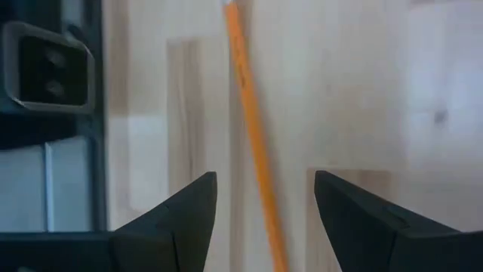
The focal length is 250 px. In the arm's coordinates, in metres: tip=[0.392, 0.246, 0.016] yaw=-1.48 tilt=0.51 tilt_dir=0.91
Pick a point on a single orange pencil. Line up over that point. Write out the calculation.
Single orange pencil: at (253, 136)
Spot straight below the gripper: (278, 171)
Error right in the picture: about -0.013 m
Error up in the picture: about 0.018 m
Picture right, in the arm's axes = (cos(yaw), sin(yaw)) = (cos(-1.48), sin(-1.48)) = (0.091, -0.996)
Picture up, in the arm's axes = (-sin(yaw), cos(yaw)) = (0.996, 0.091)
Move = error right * picture right + error up * picture up = -0.013 * (0.091, -0.996) + 0.018 * (0.996, 0.091) = (0.017, 0.015) m
Target = tip + move = (0.392, 0.246) + (0.017, 0.015) = (0.409, 0.261) m
Distance to move = sqrt(0.017^2 + 0.015^2) = 0.023 m
Lined up before the move (within 0.02 m)? 0.023 >= 0.02, so no
